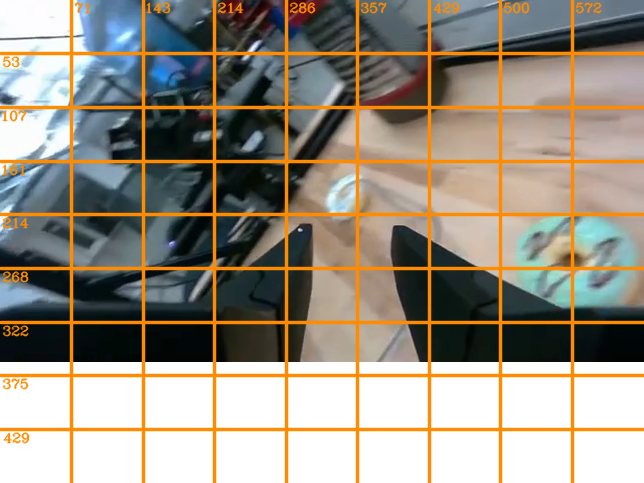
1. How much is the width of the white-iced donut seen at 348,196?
roughly 7.6 cm
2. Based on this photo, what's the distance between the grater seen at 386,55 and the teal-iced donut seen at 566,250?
roughly 33.9 cm
